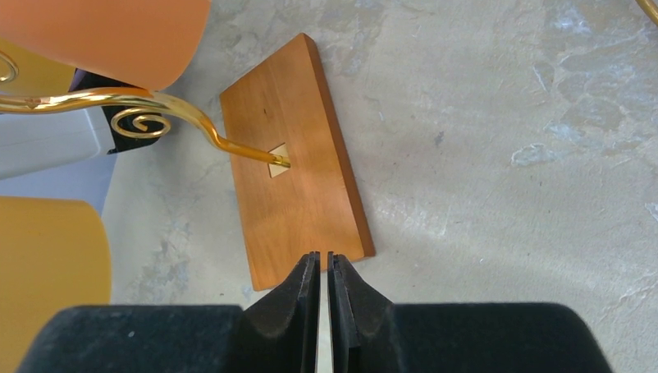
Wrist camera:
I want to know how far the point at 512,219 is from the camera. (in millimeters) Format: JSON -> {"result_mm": 232}
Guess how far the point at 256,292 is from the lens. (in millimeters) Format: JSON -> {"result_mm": 350}
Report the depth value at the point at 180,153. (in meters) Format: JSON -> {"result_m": 0.450}
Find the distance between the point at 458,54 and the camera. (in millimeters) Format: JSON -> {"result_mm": 266}
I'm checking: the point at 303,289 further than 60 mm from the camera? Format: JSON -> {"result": true}
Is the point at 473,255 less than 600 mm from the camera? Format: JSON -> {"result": true}
